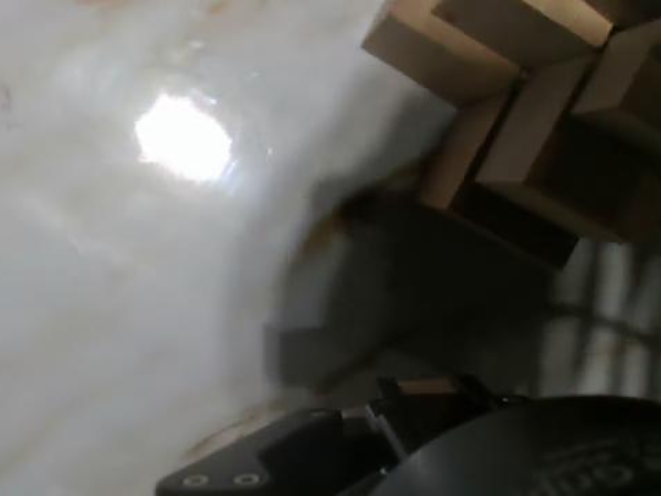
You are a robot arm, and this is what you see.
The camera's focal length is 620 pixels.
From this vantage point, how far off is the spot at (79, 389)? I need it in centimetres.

~30.7 cm

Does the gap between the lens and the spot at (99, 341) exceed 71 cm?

no

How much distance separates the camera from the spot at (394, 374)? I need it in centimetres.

~32.7 cm

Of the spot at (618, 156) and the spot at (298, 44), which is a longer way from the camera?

the spot at (298, 44)

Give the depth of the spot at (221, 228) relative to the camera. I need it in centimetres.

~30.7 cm

